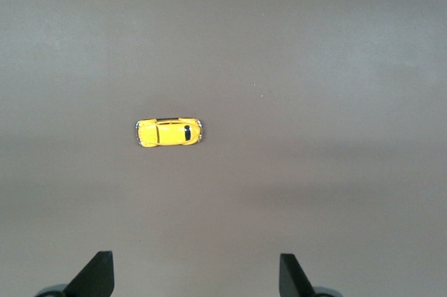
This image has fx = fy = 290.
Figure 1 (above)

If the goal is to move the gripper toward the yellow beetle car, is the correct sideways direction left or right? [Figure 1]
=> left
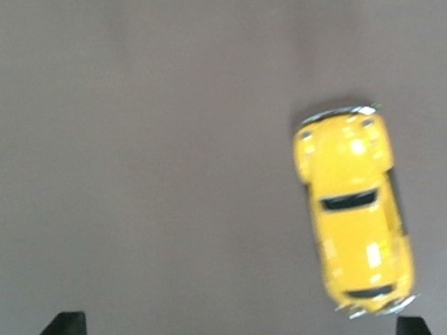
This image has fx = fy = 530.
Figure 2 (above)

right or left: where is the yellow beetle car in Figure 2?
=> right
